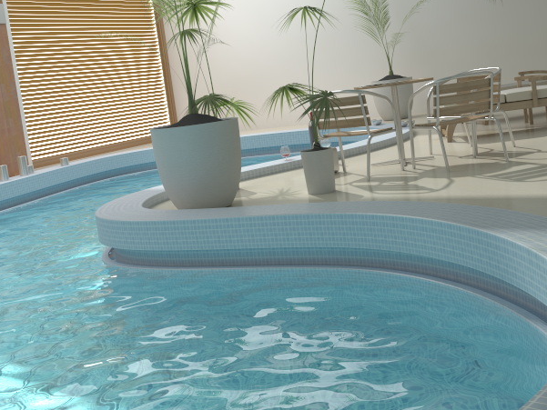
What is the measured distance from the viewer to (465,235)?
153 inches

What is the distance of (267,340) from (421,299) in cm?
82

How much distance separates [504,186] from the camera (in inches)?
208

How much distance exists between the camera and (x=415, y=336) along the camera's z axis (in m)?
3.43

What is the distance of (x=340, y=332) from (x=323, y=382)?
0.57 metres

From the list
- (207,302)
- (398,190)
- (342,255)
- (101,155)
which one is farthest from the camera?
(101,155)

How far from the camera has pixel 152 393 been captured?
3176 millimetres

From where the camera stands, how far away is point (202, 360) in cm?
348

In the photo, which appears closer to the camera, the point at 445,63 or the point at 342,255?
the point at 342,255

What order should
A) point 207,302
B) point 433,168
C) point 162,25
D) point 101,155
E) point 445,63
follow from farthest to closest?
point 162,25
point 445,63
point 101,155
point 433,168
point 207,302

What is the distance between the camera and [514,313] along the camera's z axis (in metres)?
3.56

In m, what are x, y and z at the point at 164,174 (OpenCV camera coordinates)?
(-0.79, -0.23, 5.83)

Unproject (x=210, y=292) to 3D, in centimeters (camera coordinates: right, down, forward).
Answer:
(-36, 49, 460)

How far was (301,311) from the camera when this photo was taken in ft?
13.1

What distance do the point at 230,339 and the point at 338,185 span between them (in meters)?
2.81

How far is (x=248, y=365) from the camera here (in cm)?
335

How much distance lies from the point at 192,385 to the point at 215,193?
2.72 meters

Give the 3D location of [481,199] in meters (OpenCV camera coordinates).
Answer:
(1.26, -0.03, 4.93)

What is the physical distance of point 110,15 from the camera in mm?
14747

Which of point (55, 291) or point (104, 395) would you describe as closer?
point (104, 395)

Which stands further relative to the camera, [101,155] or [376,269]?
[101,155]

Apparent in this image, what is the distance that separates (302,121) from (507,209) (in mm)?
10350

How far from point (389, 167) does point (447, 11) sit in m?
6.99
